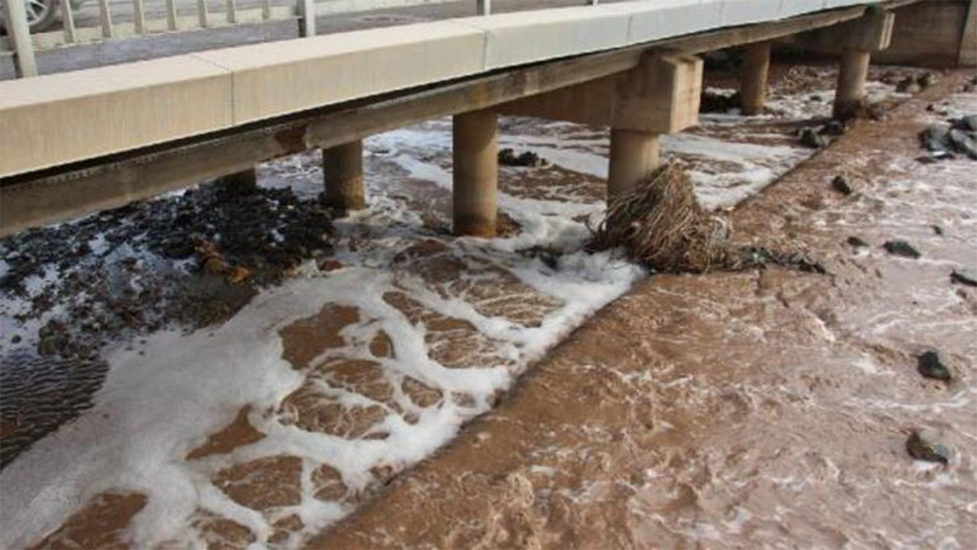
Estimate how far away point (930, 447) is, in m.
6.047
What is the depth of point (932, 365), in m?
7.225
